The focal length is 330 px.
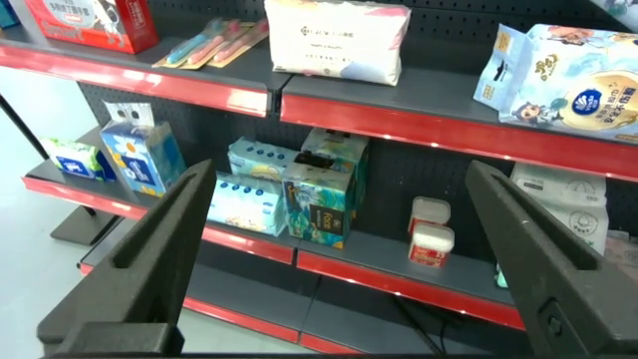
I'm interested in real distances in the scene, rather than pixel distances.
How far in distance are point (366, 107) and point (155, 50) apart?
40.3 cm

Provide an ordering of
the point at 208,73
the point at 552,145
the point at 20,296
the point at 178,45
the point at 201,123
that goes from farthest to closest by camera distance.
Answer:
the point at 20,296, the point at 201,123, the point at 178,45, the point at 208,73, the point at 552,145

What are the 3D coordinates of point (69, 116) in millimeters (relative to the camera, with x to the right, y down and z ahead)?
(-1050, -298, 1361)

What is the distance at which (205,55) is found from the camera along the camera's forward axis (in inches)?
21.50

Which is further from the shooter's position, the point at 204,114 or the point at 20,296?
the point at 20,296

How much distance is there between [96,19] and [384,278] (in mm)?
723

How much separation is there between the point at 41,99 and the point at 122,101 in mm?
641

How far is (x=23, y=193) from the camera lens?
1.372 meters

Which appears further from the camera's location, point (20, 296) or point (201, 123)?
point (20, 296)

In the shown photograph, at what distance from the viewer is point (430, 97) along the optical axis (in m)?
0.465

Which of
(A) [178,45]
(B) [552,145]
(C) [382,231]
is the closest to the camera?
(B) [552,145]

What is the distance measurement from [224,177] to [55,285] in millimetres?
830

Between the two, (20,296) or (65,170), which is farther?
(20,296)

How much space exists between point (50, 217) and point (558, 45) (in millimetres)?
1652

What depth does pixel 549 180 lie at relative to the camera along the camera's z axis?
0.683 meters

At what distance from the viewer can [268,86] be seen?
48.8cm

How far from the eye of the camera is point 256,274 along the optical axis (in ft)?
3.428

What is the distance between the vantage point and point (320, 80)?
0.505 metres

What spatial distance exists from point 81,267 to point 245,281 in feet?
1.765

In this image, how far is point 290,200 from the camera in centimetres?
67.2

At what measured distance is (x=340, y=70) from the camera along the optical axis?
485mm

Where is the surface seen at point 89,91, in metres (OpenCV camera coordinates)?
(-0.676, -0.281, 0.952)

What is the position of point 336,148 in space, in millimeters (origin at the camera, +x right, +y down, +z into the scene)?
(38, -82, 695)
